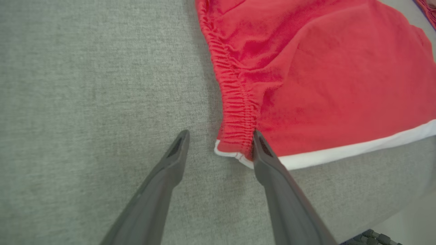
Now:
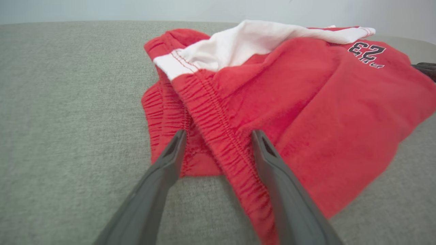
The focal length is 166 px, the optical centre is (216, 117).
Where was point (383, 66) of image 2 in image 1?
out of view
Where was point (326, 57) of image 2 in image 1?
out of view
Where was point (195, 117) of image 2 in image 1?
moved
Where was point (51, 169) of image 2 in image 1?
out of view
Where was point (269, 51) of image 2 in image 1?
out of view
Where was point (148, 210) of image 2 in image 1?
on the gripper
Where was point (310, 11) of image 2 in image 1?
out of view
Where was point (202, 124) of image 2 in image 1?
moved
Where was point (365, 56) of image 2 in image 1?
out of view
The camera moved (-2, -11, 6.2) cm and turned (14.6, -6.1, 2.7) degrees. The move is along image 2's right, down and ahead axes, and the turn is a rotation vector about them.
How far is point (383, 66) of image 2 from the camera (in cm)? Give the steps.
In image 1: out of view, so can't triangulate
Estimated depth ≈ 16.4 cm
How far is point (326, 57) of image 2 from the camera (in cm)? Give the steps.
In image 1: out of view, so can't triangulate
Estimated depth ≈ 15.3 cm
